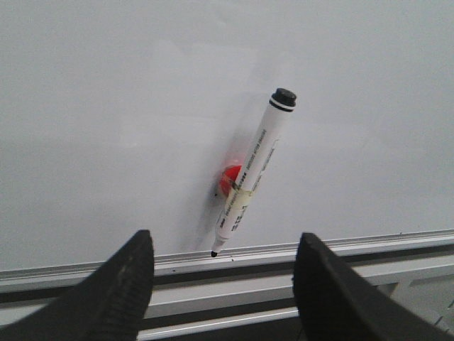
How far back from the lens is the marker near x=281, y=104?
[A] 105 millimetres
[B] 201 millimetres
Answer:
[B] 201 millimetres
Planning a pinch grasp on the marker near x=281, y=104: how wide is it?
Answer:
14 millimetres.
